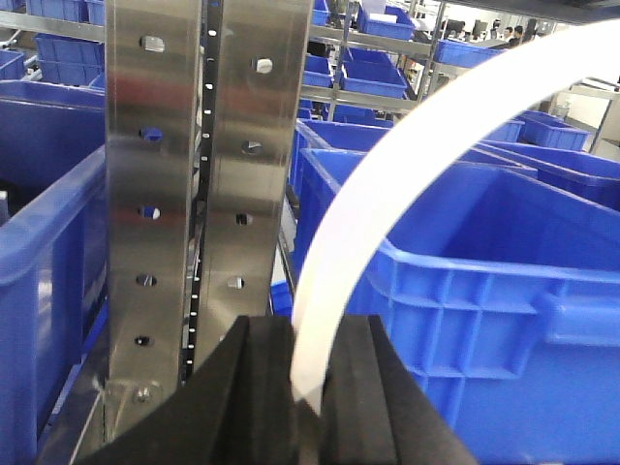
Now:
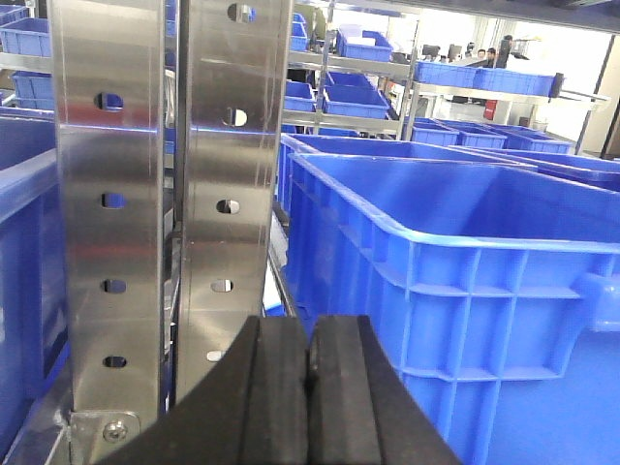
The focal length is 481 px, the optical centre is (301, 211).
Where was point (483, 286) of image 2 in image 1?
[455, 299]
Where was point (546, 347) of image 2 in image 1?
[507, 352]
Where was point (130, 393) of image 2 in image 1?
[155, 367]
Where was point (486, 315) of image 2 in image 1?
[457, 323]
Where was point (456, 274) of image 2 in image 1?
[432, 289]
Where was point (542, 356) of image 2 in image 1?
[503, 360]
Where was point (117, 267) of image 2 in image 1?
[150, 266]
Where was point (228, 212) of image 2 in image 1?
[243, 225]
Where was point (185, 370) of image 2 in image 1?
[202, 353]
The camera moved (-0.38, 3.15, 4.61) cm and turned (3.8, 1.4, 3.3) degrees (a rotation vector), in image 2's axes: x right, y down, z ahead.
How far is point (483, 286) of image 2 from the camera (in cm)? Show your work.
Match in image 1: (455, 299)
Lens distortion: small
Without the rotation = (455, 299) rotated by (-3.8, -1.4, -3.3) degrees = (450, 323)
Shift in y = 323 - 286 = 37 px
Pixels from centre = 323 - 211 = 112 px
Depth = (focal length * move down - pixels from centre * move ahead) / shift = (481 * 3.15 - 112 * 4.61) / 37 = (1515.15 - 516.32) / 37 = 998.83 / 37 = 27.0 cm
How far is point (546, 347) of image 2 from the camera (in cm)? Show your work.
Match in image 1: (507, 352)
Lens distortion: small
Without the rotation = (507, 352) rotated by (-3.8, -1.4, -3.3) degrees = (506, 374)
Shift in x = 506 - 546 = -40 px
Pixels from centre = 506 - 301 = 205 px
Depth = (focal length * move right - pixels from centre * move ahead) / shift = (481 * (-0.38) - 205 * 4.61) / (-40) = (-182.78 - 945.05) / (-40) = -1127.83 / (-40) = 28.2 cm
